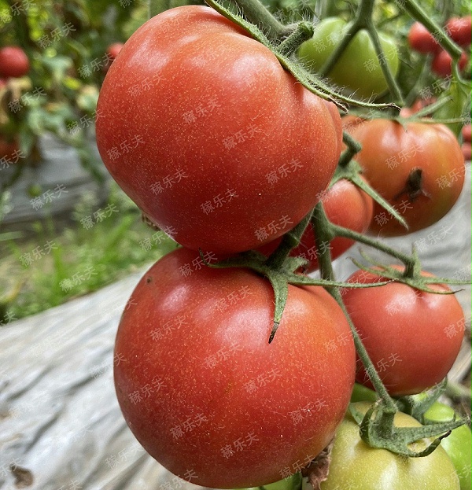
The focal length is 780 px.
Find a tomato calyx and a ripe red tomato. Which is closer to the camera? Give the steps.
Tomato calyx: at (282, 269), depth ~ 32.5 cm
Ripe red tomato: at (212, 133), depth ~ 27.5 cm
Depths: 27.5 < 32.5
Answer: ripe red tomato
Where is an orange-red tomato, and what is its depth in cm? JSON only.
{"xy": [409, 171], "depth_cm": 40.5}
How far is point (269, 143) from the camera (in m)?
0.28
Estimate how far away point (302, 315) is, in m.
0.31
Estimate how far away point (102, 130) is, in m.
0.29
